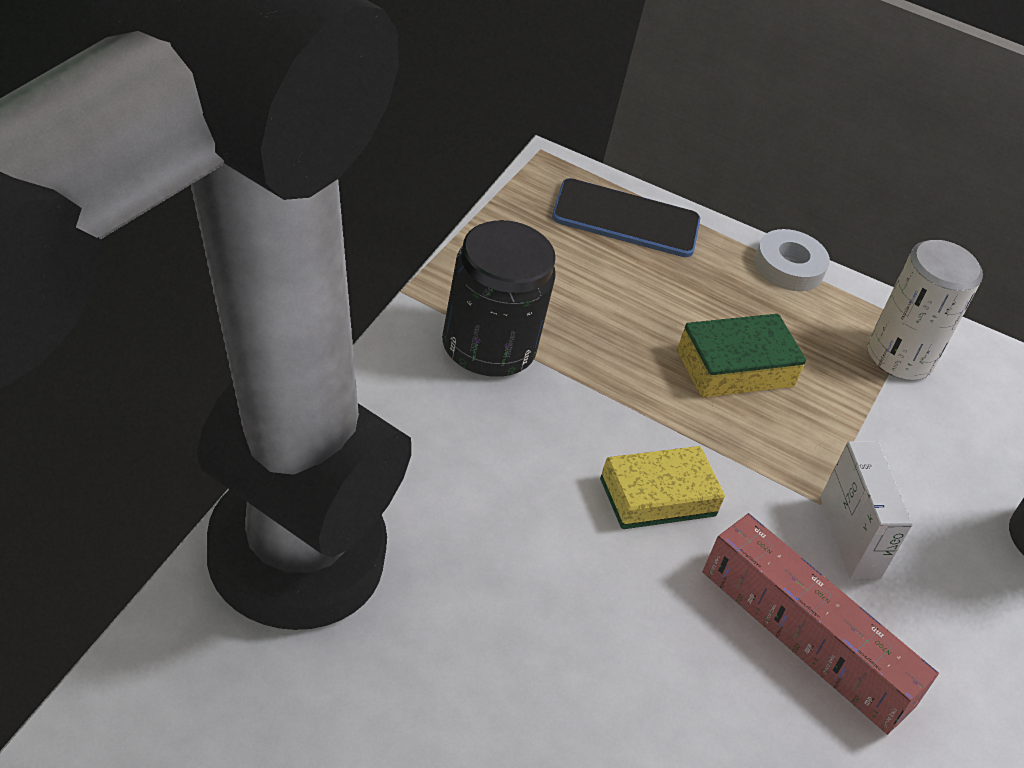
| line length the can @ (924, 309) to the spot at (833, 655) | 36.2 cm. |
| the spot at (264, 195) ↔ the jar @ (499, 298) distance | 47.4 cm. |
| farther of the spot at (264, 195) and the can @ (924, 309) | The can @ (924, 309). |
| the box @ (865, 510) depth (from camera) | 113.5 cm. |
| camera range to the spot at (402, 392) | 122.4 cm. |
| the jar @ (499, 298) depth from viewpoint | 118.2 cm. |
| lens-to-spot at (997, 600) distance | 117.3 cm. |
